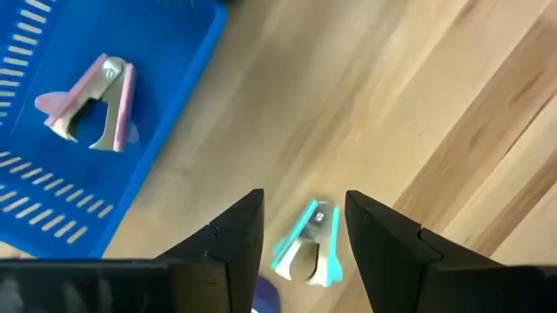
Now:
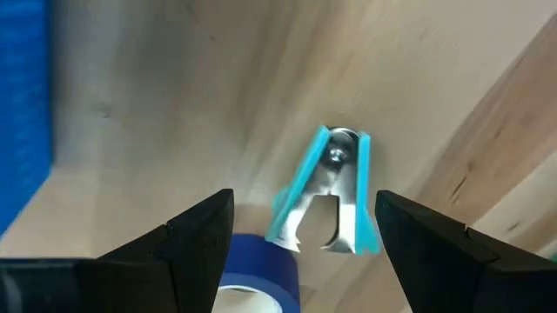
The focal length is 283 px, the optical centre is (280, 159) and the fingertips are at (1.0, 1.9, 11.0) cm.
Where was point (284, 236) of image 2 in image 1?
[282, 266]
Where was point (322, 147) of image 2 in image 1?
[312, 210]
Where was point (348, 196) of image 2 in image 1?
[324, 246]
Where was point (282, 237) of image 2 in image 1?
[280, 267]
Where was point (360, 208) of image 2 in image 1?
[331, 255]
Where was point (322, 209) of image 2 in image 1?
[307, 254]
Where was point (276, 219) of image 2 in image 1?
[277, 257]
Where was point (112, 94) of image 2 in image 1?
[192, 162]
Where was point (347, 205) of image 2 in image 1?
[322, 253]
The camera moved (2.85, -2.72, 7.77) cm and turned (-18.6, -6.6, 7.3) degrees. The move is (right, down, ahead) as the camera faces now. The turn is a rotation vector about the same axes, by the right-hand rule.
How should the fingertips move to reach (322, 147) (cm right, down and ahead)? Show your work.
Match in image 1: (312, 210)
Lens distortion: small
Without the rotation = (312, 210) rotated by (18.6, 6.6, -7.3) degrees = (346, 111)
Shift in y = 111 - 147 = -36 px
Pixels from centre = 111 - 159 = -48 px
Depth = (focal length · move down - pixels from centre · move ahead) / shift = (283 · (-2.72) - (-48) · 7.77) / (-36) = (-769.76 - (-372.96)) / (-36) = -396.8 / (-36) = 11.0 cm
Right of the camera = (x - centre x) · depth / focal length = (322 - 280) · 11.0 / 283 = 1.6 cm
Down from the camera = (y - centre y) · depth / focal length = (147 - 159) · 11.0 / 283 = -0.5 cm
Offset = (right, down, depth) - fingertips = (1.6, -0.5, 11.0) - (1.0, 1.9, 11.0) = (0.6, -2.4, 0.0) cm
Between the fingers? no
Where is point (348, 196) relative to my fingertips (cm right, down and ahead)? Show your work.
Match in image 1: (324, 246)
Lens distortion: small
Without the rotation = (324, 246) rotated by (18.6, 6.6, -7.3) degrees = (361, 144)
Shift in y = 144 - 196 = -52 px
Pixels from centre = 144 - 159 = -15 px
Depth = (focal length · move down - pixels from centre · move ahead) / shift = (283 · (-2.72) - (-15) · 7.77) / (-52) = (-769.76 - (-116.55)) / (-52) = -653.21 / (-52) = 12.6 cm
Right of the camera = (x - centre x) · depth / focal length = (348 - 280) · 12.6 / 283 = 3.0 cm
Down from the camera = (y - centre y) · depth / focal length = (196 - 159) · 12.6 / 283 = 1.6 cm
Offset = (right, down, depth) - fingertips = (3.0, 1.6, 12.6) - (1.0, 1.9, 11.0) = (2.0, -0.3, 1.6) cm
Between the fingers? no
